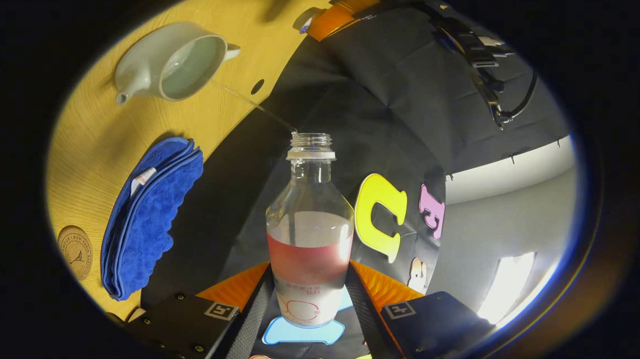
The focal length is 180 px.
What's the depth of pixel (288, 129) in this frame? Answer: Roughly 0.517 m from the viewpoint.
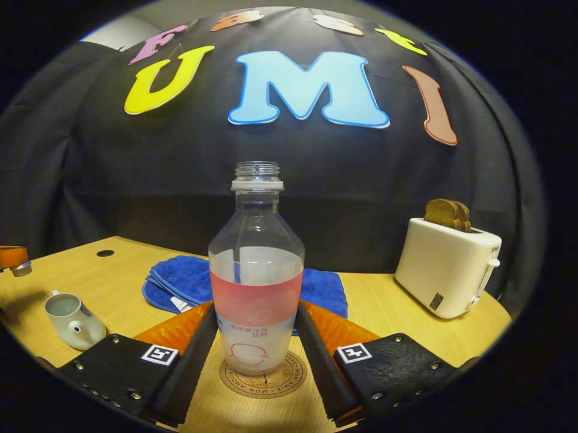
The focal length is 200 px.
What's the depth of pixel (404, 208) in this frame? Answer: Roughly 0.389 m from the viewpoint.
